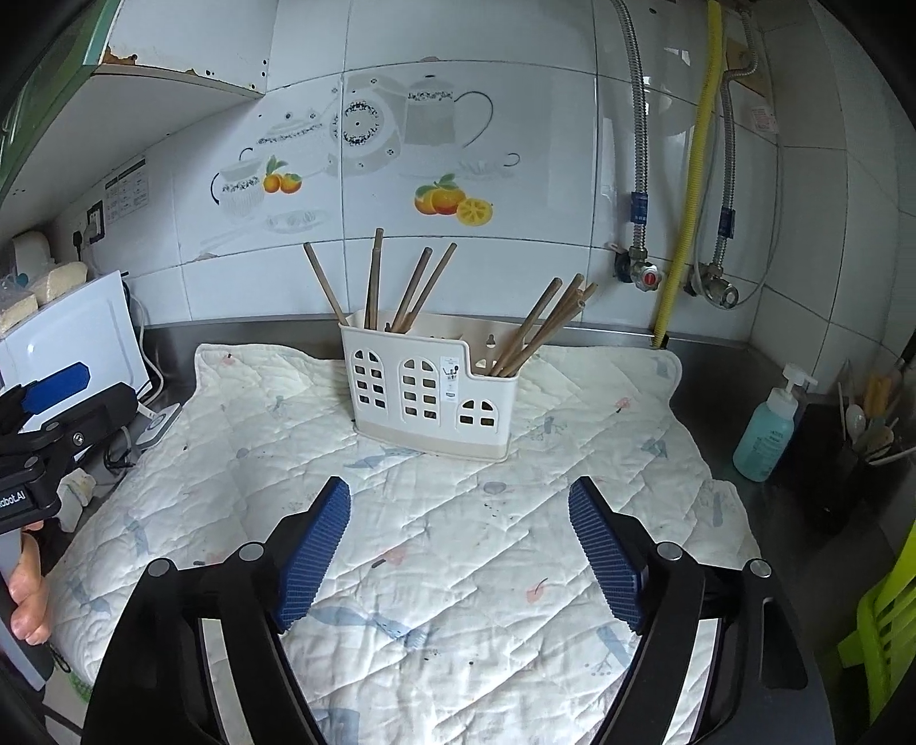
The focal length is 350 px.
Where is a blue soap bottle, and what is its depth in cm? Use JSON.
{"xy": [755, 449], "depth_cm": 33.4}
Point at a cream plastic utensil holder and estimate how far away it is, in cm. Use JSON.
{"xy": [421, 391], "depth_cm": 36.7}
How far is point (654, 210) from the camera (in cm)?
37.6
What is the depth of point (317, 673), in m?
0.179
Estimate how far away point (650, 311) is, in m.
0.451
